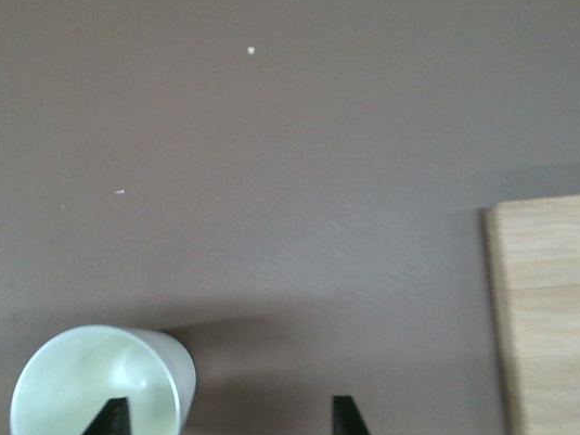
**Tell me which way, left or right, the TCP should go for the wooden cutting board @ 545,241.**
Right

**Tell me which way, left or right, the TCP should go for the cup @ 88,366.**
Left

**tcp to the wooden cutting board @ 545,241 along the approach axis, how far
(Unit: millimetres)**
78 mm

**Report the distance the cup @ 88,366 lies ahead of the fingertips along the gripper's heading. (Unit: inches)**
2.4 in

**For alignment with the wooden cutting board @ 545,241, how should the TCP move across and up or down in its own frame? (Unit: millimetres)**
175 mm right, then 60 mm up

